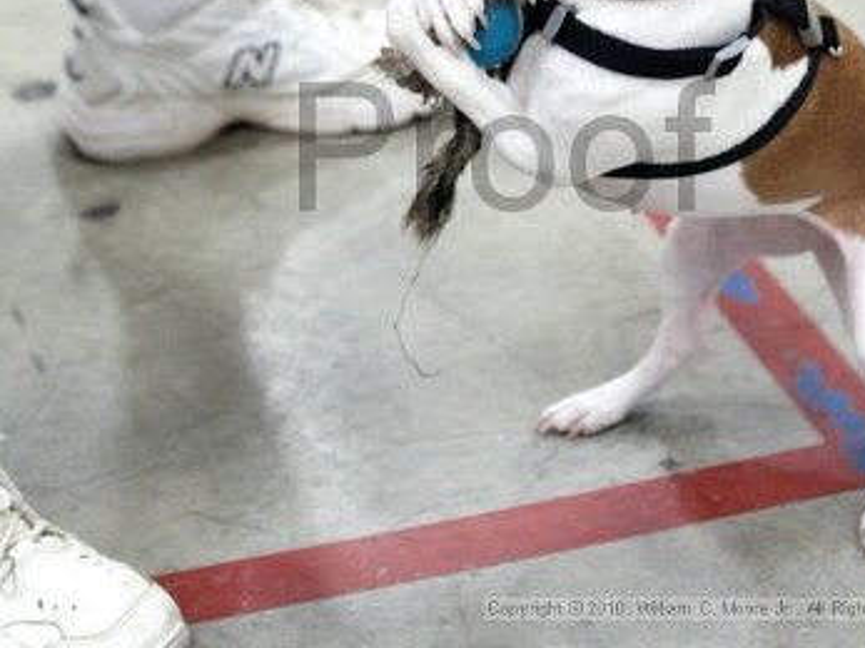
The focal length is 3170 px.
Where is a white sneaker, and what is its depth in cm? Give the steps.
Pixel: (225, 66)
Opposite edges: (61, 83), (385, 43)
Apparent size = √((385 − 61)² + (83 − 43)²) = 326 px
Physical size ≈ 26.3 cm
Depth = focal length × physical size ÷ apparent size = 3170 × 26.3 ÷ 326 = 255.7 cm
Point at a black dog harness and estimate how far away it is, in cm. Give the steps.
Pixel: (681, 58)
Opposite edges: (524, 11), (813, 83)
Apparent size = √((813 − 524)² + (83 − 11)²) = 298 px
Physical size ≈ 18.1 cm
Depth = focal length × physical size ÷ apparent size = 3170 × 18.1 ÷ 298 = 192.5 cm
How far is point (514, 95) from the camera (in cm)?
193.7
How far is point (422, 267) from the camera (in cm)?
239.6
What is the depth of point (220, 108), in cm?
256.0
